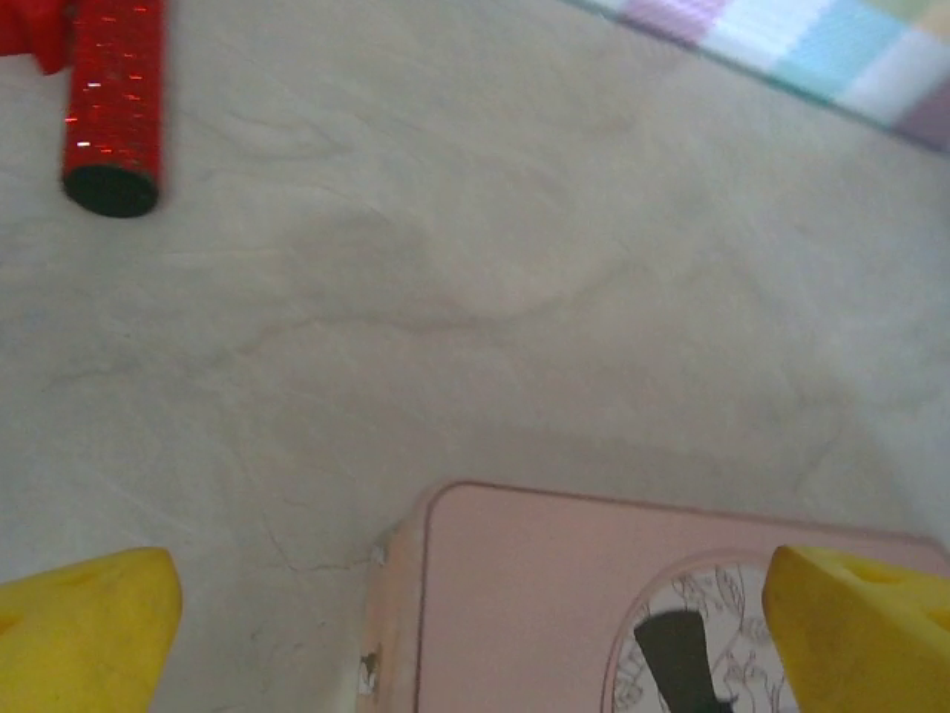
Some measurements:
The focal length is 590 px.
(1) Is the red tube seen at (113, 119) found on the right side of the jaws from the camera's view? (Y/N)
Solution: N.
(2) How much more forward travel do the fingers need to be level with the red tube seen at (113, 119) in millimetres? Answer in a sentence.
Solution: For the fingertips to be even with the red tube seen at (113, 119), the arm must advance 212 millimetres.
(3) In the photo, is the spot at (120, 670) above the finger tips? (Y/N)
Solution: N.
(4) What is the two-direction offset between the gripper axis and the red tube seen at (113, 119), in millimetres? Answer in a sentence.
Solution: The sideways and vertical offset from the gripper's axis to the red tube seen at (113, 119) is 159 millimetres to the left and 55 millimetres up.
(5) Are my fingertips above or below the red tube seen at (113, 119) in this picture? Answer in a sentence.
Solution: The fingertips appear below the red tube seen at (113, 119) in the picture.
